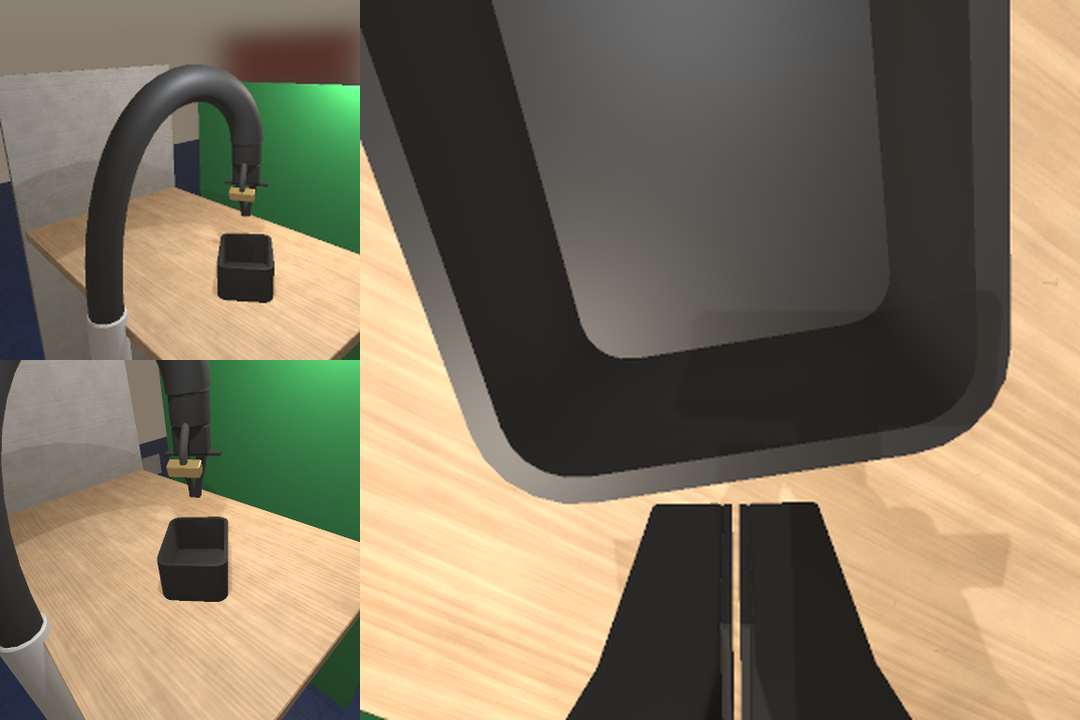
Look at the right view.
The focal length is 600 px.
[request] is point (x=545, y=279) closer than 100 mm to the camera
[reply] No.
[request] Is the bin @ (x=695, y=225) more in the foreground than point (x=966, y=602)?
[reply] Yes.
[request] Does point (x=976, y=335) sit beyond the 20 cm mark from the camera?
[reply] No.
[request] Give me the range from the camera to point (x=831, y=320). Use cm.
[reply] 22.6 cm.
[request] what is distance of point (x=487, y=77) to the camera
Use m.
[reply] 0.177 m.
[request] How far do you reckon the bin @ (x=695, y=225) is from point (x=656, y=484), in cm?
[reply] 10.0 cm.
